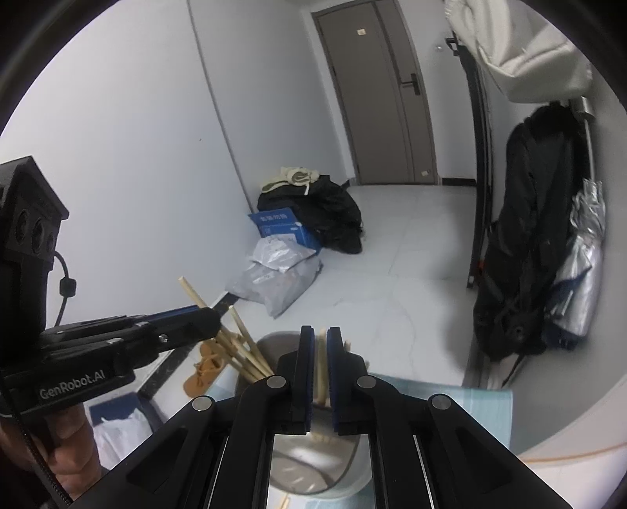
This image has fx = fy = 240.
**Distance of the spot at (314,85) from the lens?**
167.4 cm.

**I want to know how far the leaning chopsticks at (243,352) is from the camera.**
17.5 cm.

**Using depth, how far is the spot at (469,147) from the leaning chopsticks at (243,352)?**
230.5 cm.

